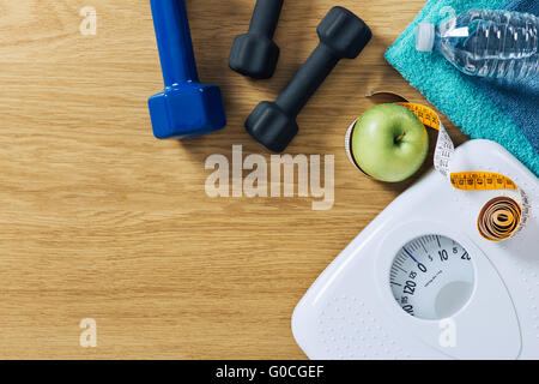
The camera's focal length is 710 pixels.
[request] Hey, how wide's the green apple? Reply in plain English.
[reply] To fit around the green apple, the fingers should spread 7.8cm.
[request] Estimate the physical length of the black dumbbell near (x=308, y=78) from the picture. Reply in plain English.
[reply] Lengthwise, the black dumbbell near (x=308, y=78) comes in at around 16.6cm.
[request] Set the gripper width for the scale dial: how wide is it? Reply in plain English.
[reply] The scale dial has a width of 8.9cm.
[request] teleop here, will the black dumbbell handle near (x=307, y=81) fit between the pads at 5cm open? Write 1 for yes and 0 for no.
[reply] 1
